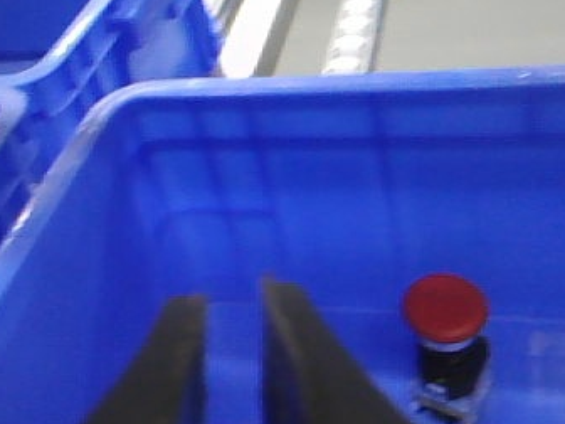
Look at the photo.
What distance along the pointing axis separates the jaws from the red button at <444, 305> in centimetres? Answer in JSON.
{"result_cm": 23.7}
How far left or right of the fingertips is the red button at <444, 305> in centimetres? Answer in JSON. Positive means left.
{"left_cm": -10.2}
